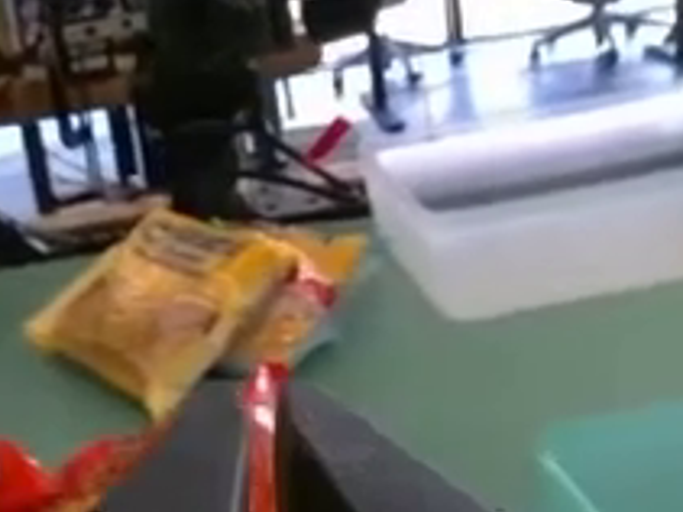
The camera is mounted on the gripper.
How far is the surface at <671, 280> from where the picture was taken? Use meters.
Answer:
0.628
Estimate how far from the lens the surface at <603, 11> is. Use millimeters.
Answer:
5021
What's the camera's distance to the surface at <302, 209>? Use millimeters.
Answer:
793
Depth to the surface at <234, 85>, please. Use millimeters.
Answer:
729
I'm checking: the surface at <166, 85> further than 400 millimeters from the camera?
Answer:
yes
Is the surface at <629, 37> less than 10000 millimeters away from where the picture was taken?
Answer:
yes
